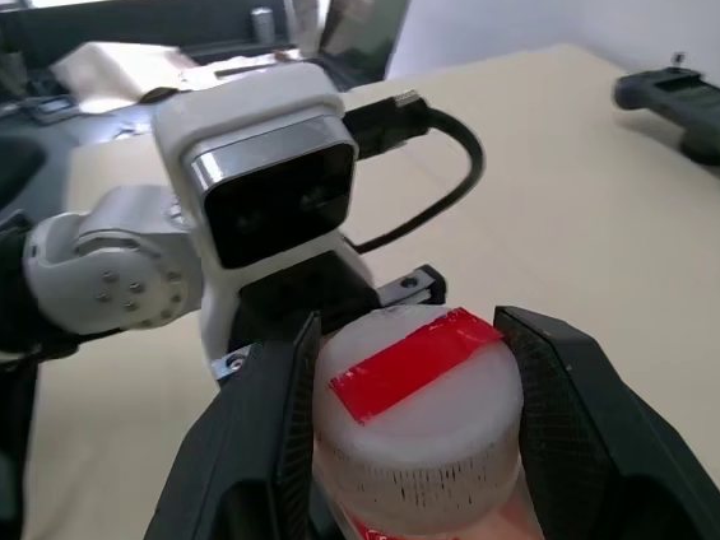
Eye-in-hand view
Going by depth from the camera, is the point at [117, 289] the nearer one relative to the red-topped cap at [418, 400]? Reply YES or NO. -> NO
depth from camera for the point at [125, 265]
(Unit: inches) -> From where the picture was taken, the point at [125, 265] is about 8.4 inches away.
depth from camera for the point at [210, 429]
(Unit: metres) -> The z-distance from the camera to the point at [210, 429] is 0.066 metres.
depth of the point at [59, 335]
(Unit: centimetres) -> The point at [59, 335] lies at roughly 24.1 centimetres from the camera.
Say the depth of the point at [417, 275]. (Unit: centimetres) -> The point at [417, 275] appears at a camera distance of 18.2 centimetres.
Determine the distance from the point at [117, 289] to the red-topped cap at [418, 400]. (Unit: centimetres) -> A string stretched from the point at [117, 289] to the red-topped cap at [418, 400] would measure 17.8 centimetres.
